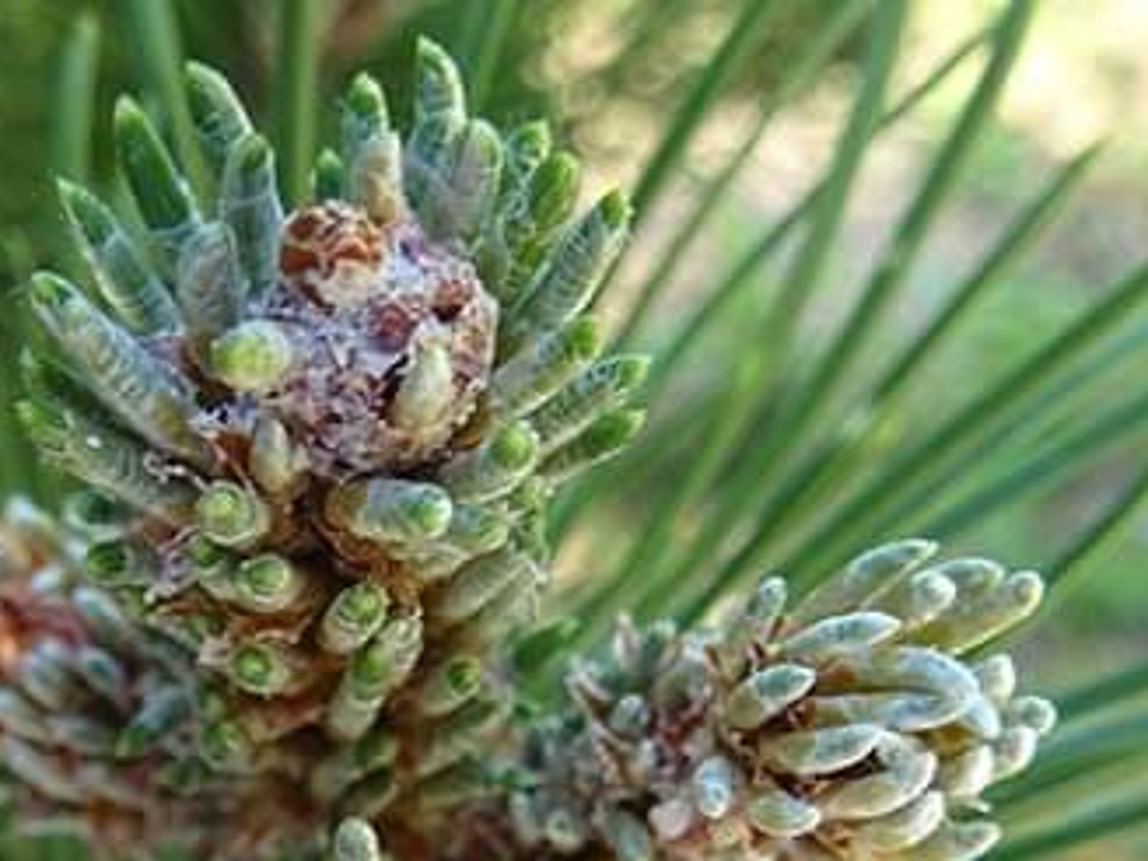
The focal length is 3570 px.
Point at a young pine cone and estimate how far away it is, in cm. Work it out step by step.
Pixel: (337, 425)
Opposite edges: (316, 824), (358, 82)
Apparent span = sqrt((358 - 316)^2 + (824 - 82)^2) = 743 px
Real span: about 3.4 cm
Distance = focal length * real span / apparent span = 3570 * 3.4 / 743 = 16.3 cm
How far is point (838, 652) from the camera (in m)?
0.17
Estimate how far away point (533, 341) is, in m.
0.16
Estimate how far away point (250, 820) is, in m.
0.20
